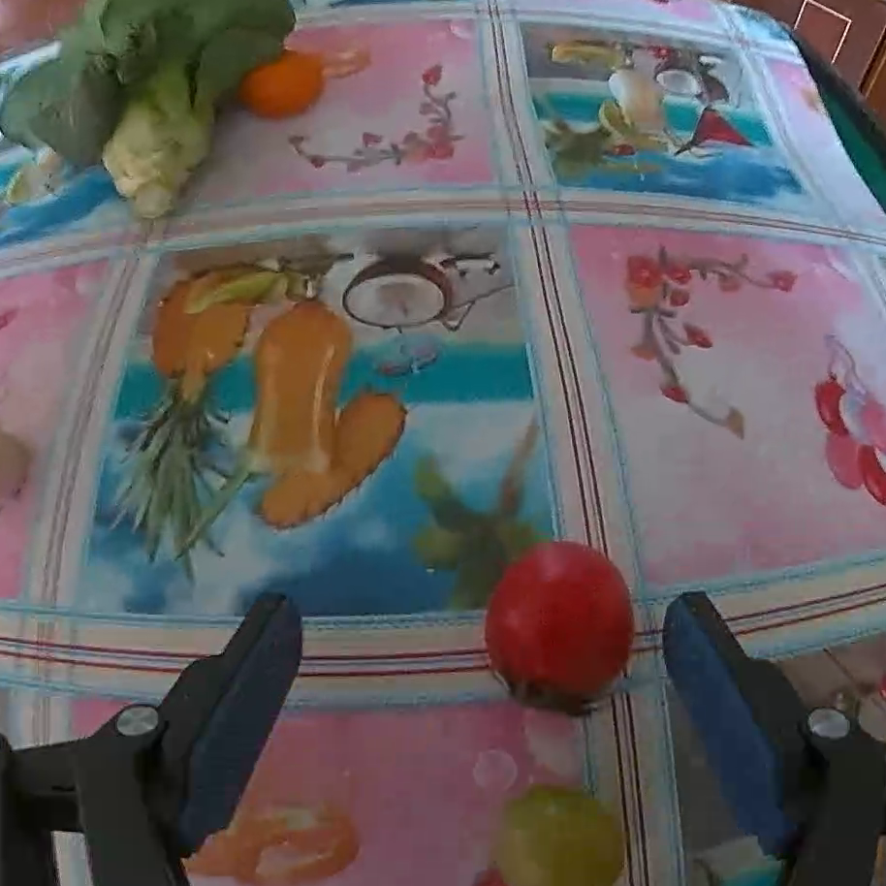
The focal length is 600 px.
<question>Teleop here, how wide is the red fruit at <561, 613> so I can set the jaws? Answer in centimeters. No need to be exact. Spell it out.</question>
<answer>three centimetres</answer>
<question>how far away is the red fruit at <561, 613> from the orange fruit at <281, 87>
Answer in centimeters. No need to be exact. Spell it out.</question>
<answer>twenty-two centimetres</answer>
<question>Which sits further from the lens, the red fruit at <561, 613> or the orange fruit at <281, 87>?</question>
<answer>the orange fruit</answer>
